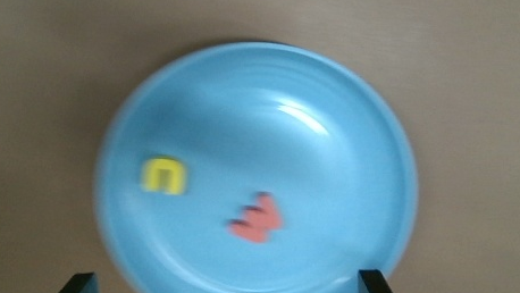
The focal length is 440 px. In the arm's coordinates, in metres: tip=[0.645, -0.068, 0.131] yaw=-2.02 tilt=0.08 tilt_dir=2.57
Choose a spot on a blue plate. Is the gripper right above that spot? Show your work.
Blue plate: at (257, 172)
Where the gripper would land: (241, 169)
Gap right in the picture ≈ 0.011 m
Gap up in the picture ≈ -0.001 m
Picture right, in the arm's axes = (cos(yaw), sin(yaw)) = (cos(-2.02), sin(-2.02)) = (-0.434, -0.901)
Picture up, in the arm's axes = (-sin(yaw), cos(yaw)) = (0.901, -0.434)
Move = gap right × picture right + gap up × picture up = 0.011 × (-0.434, -0.901) + (-0.001) × (0.901, -0.434) = (-0.006, -0.009) m
Goal = tip + move = (0.645, -0.068) + (-0.006, -0.009) = (0.639, -0.077) m
Length of the move = √((-0.006)² + (-0.009)²) = 0.011 m
Lined up (within 0.02 m)? 0.011 < 0.02, so yes
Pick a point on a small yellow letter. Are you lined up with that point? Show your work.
Small yellow letter: at (166, 172)
Where the gripper would land: (241, 169)
Gap right in the picture ≈ -0.048 m
Gap up in the picture ≈ 0.000 m
Picture right, in the arm's axes = (cos(yaw), sin(yaw)) = (cos(-2.02), sin(-2.02)) = (-0.434, -0.901)
Picture up, in the arm's axes = (-sin(yaw), cos(yaw)) = (0.901, -0.434)
Move = gap right × picture right + gap up × picture up = -0.048 × (-0.434, -0.901) + 0.000 × (0.901, -0.434) = (0.021, 0.043) m
Goal = tip + move = (0.645, -0.068) + (0.021, 0.043) = (0.666, -0.025) m
Length of the move = √(0.021² + 0.043²) = 0.048 m
Lined up (within 0.02 m)? 0.048 ≥ 0.02, so no
